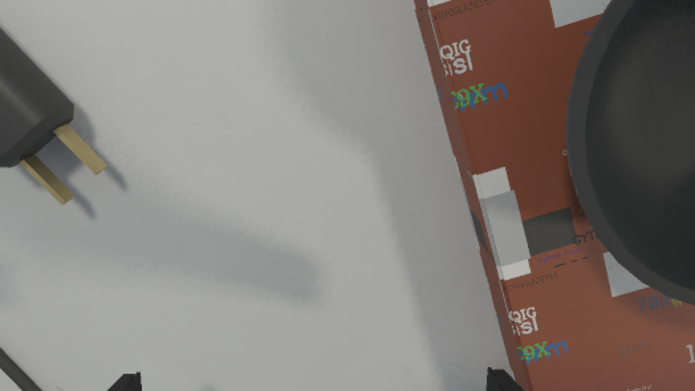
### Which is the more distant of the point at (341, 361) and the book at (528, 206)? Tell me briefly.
Probably the point at (341, 361).

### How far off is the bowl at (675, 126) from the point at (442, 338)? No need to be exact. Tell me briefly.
9 cm

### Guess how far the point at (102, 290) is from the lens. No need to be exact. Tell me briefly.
Roughly 18 cm from the viewpoint.

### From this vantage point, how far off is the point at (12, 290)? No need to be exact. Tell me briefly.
The point at (12, 290) sits about 18 cm away.

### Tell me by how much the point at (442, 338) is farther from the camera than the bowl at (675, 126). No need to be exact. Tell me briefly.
That's about 4 cm.

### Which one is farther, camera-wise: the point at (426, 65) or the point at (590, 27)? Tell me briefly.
It would be the point at (426, 65).

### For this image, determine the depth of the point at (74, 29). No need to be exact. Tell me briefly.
16 cm or so.

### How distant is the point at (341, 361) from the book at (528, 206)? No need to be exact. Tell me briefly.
Close to 8 cm.

